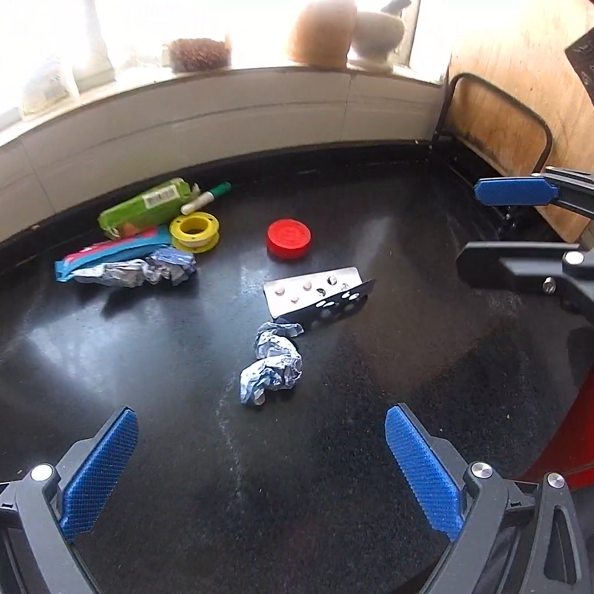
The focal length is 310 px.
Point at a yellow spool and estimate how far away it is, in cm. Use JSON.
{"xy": [194, 231], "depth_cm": 35.4}
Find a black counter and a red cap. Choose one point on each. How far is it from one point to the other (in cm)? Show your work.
Black counter: pixel (158, 447), depth ≈ 23.2 cm
Red cap: pixel (289, 238), depth ≈ 33.1 cm
Gap across the image ≈ 22.9 cm
Depth gap = 33.1 - 23.2 = 9.9 cm
Total distance = √(gap across the image² + depth gap²) = √(22.9² + 9.9²) = 24.9 cm
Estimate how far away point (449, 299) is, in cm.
31.6
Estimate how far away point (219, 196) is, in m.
0.396
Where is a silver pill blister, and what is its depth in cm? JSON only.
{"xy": [315, 297], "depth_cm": 30.9}
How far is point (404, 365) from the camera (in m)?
0.273
